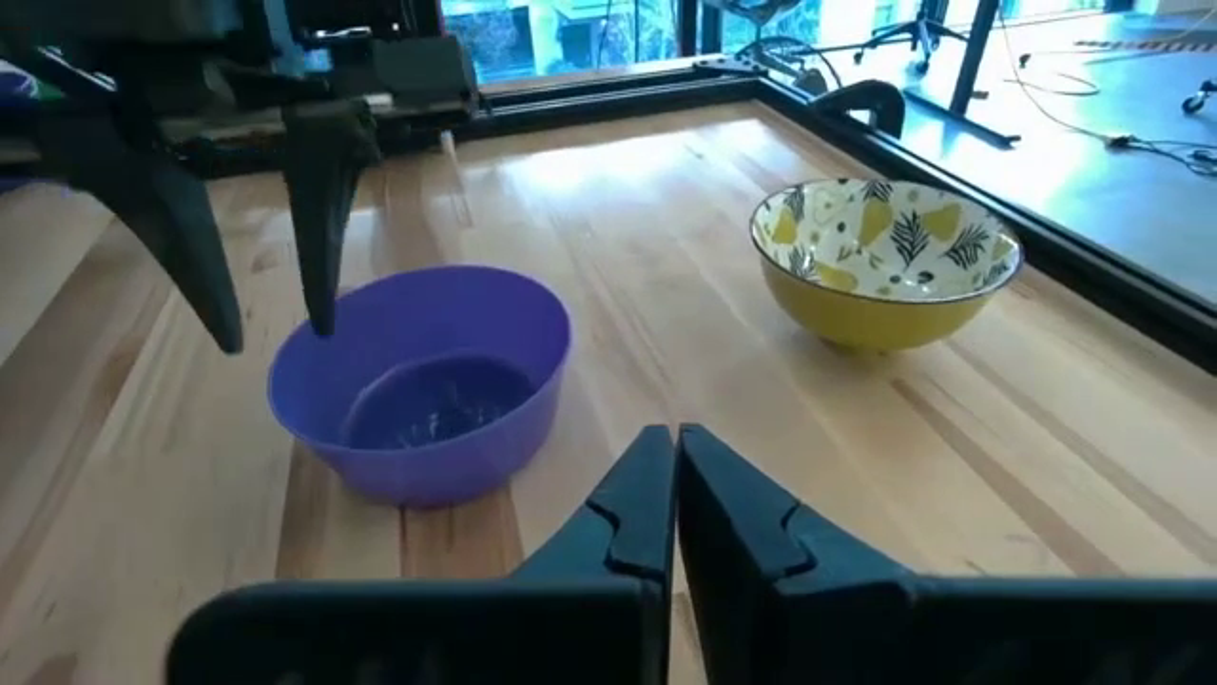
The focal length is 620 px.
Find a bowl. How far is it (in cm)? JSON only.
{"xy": [888, 255], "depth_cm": 33.6}
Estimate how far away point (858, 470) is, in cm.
25.0
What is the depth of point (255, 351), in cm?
32.8
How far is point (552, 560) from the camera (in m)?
0.061
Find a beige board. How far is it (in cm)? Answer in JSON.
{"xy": [1003, 448], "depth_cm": 25.6}
